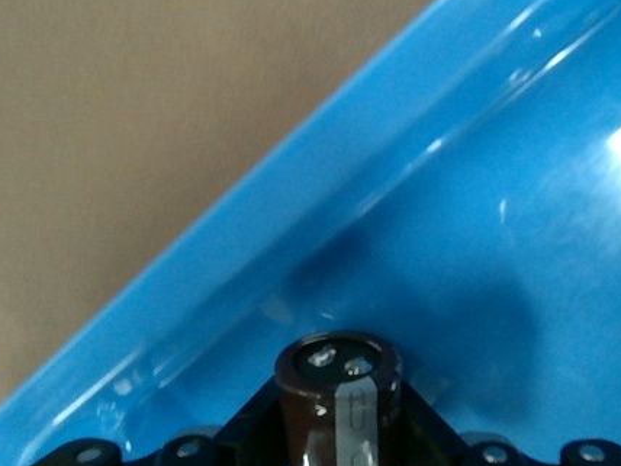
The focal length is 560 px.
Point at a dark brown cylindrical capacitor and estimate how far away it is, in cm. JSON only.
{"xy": [337, 378], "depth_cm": 12.2}
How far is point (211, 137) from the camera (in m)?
0.140
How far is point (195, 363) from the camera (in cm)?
15.4
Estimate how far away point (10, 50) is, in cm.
14.0
